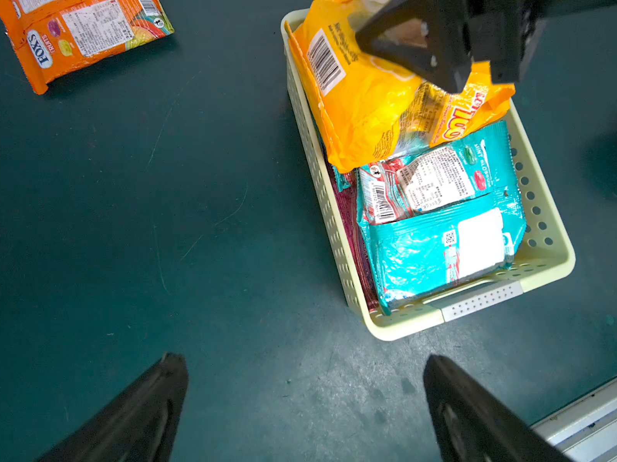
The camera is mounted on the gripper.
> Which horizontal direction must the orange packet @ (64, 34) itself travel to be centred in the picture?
right
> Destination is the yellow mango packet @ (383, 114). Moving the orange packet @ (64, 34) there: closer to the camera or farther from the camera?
closer
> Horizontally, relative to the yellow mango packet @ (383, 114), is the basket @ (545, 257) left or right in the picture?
right
